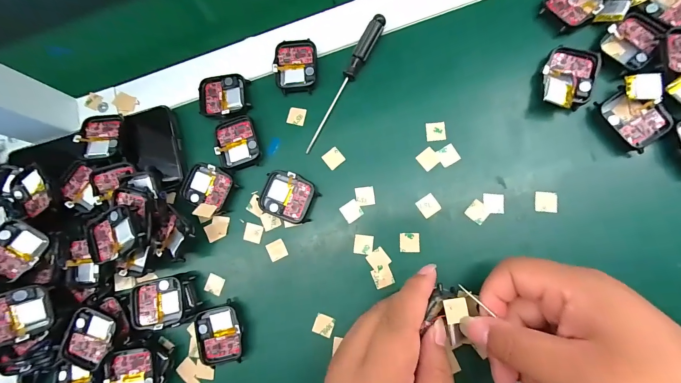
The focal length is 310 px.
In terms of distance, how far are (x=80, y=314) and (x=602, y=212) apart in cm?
41.4

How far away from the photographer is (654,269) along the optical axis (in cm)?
22.9

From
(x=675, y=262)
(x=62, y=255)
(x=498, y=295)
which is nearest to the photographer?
(x=498, y=295)

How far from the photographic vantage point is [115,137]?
27.3 cm

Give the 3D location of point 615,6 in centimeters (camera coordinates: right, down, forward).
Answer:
(21.8, -14.7, 24.8)

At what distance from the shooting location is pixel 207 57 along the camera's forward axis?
307 millimetres

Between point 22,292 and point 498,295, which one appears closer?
point 498,295

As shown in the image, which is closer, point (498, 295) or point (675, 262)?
point (498, 295)

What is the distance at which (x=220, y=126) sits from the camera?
0.909 ft

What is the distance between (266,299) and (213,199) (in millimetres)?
96

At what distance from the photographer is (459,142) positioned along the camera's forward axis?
257 millimetres

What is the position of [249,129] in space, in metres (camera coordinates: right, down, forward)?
(-0.080, -0.054, 0.276)

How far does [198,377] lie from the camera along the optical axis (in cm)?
25.9

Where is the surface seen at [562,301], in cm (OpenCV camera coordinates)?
(12.4, 6.2, 17.6)

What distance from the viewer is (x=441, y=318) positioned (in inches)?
8.35

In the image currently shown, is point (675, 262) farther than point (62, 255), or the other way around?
point (62, 255)

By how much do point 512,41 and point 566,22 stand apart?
40 mm

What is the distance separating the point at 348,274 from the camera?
10.02 inches

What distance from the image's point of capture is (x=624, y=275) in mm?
231

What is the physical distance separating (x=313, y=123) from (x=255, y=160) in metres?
0.060

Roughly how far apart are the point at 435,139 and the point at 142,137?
267 millimetres

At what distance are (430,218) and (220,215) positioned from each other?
7.02 inches

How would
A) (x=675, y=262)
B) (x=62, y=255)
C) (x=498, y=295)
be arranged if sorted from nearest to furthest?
(x=498, y=295)
(x=675, y=262)
(x=62, y=255)
